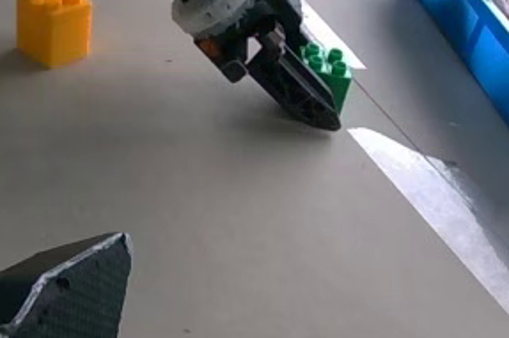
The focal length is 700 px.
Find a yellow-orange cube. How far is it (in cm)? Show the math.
Position in the image: (54, 11)
Opposite edges: (16, 23), (91, 23)
Span in the image = 91 - 16 = 75 px
Physical span ≈ 4.1 cm
Distance = focal length · physical span / span in the image = 700 · 4.1 / 75 = 38.3 cm
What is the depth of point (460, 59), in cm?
54.6
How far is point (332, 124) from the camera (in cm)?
42.3
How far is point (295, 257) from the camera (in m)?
0.34
